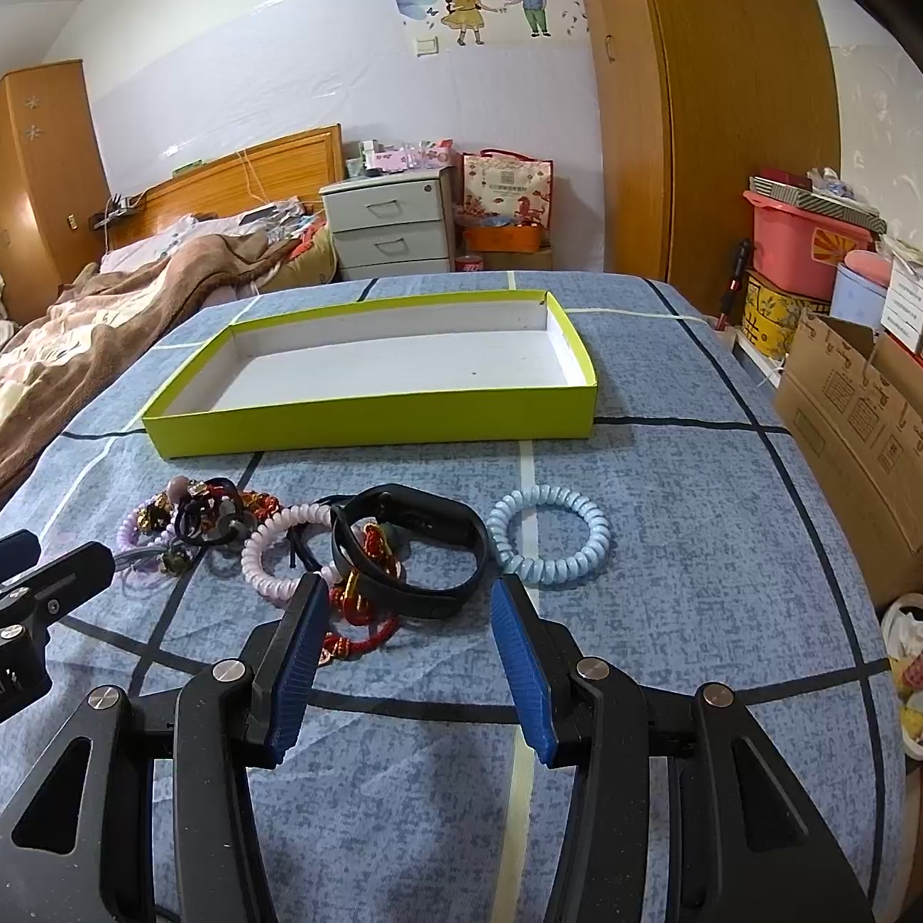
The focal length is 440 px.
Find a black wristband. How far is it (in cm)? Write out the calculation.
Position in the image: (443, 520)
Edge pixels: (332, 530), (482, 573)
Size in pixels = sqrt((482 - 332)^2 + (573 - 530)^2) = 156 px
Actual size: about 6.3 cm
Distance from the camera = focal length * actual size / size in pixels = 440 * 6.3 / 156 = 17.8 cm
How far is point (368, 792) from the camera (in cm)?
11.3
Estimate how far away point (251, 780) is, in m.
0.116
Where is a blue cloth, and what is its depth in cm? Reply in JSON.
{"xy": [730, 578], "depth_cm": 14.6}
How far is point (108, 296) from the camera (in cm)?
117.6
